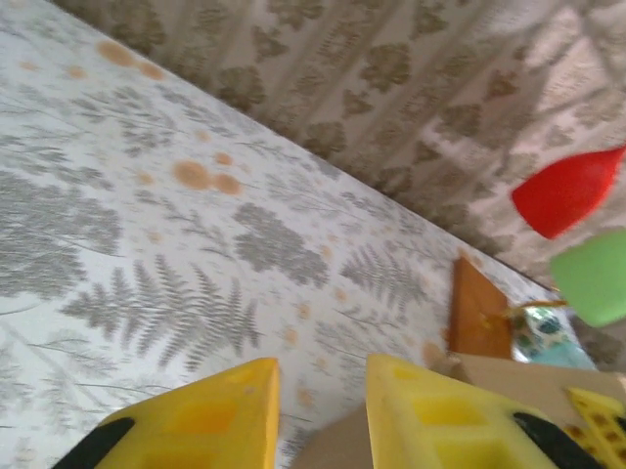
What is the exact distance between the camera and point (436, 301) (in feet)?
1.825

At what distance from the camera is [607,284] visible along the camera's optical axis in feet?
1.163

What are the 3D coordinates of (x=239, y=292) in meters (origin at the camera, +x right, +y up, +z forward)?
(-0.074, -0.055, 0.365)

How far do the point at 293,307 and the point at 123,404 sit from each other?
178 millimetres

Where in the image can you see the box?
(342, 446)

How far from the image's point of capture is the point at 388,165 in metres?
0.613

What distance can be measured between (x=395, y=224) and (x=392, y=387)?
0.548 metres

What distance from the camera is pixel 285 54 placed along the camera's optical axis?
1.584 ft

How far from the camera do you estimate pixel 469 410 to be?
6.8cm

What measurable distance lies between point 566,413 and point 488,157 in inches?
16.41

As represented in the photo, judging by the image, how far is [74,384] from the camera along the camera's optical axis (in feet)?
0.819

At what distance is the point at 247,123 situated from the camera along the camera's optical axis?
51.9 centimetres

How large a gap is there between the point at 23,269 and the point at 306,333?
0.796ft

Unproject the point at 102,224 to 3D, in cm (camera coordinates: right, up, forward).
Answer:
(-18.1, 0.9, 32.1)

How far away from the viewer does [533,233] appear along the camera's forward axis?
72.8 centimetres

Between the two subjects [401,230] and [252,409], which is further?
[401,230]

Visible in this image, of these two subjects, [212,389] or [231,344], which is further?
[231,344]

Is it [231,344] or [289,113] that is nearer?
[231,344]
